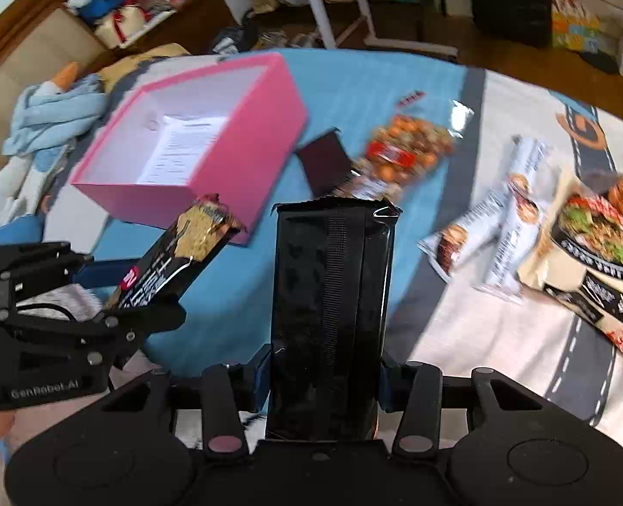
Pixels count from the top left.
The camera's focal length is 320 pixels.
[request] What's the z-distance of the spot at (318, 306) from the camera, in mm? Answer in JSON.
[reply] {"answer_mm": 118}
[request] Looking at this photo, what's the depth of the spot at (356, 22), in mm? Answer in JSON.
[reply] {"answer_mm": 996}
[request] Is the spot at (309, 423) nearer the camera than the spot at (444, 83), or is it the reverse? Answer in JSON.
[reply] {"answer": "spot at (309, 423)"}
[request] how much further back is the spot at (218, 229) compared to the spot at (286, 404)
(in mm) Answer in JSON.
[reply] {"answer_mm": 61}
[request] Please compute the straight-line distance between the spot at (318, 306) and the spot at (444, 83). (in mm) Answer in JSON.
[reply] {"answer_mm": 417}
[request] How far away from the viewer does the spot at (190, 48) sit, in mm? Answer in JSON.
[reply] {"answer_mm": 992}
